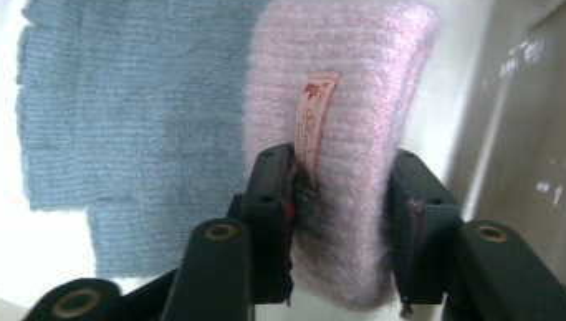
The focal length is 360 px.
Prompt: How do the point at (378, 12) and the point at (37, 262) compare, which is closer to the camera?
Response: point at (378, 12)

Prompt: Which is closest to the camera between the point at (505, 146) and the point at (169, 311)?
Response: point at (169, 311)

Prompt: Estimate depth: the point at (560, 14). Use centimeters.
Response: 11.9

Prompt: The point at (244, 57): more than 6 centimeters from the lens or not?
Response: Yep

